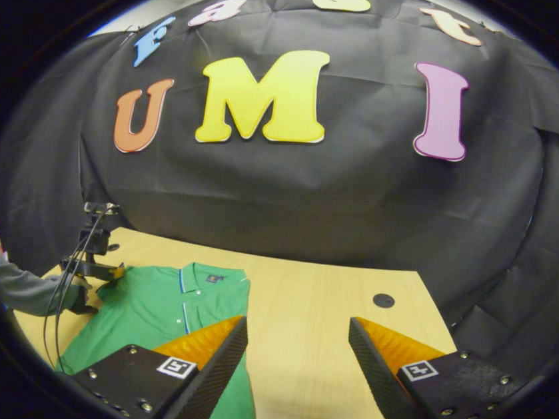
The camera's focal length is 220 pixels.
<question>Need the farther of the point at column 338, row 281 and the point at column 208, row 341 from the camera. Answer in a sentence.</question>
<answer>Comparing how far the point at column 338, row 281 and the point at column 208, row 341 are from the camera, the farther is the point at column 338, row 281.</answer>
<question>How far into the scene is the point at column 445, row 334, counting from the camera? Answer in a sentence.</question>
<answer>Along the camera's viewing axis, the point at column 445, row 334 is 25.7 cm out.</answer>
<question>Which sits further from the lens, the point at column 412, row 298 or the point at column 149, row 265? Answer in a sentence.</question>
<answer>In this photo, of the point at column 149, row 265 and the point at column 412, row 298, the more distant one is the point at column 149, row 265.</answer>
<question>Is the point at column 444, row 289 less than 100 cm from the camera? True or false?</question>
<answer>true</answer>
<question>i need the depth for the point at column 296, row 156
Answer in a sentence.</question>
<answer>The point at column 296, row 156 is at a depth of 49.4 cm.</answer>
